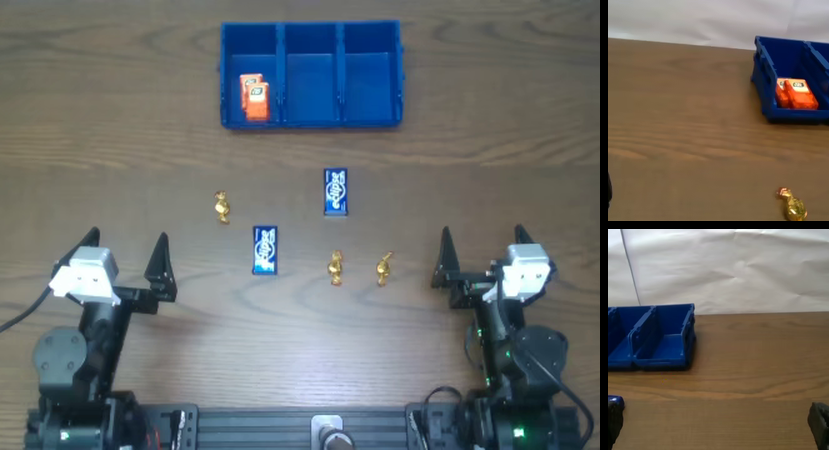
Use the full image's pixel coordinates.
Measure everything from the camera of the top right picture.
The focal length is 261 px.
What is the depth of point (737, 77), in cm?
50.2
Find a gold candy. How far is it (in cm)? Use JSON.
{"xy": [793, 208], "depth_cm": 26.6}
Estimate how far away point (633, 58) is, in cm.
50.4
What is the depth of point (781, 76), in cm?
50.4
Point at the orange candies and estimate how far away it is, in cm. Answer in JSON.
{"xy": [796, 93], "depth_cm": 39.1}
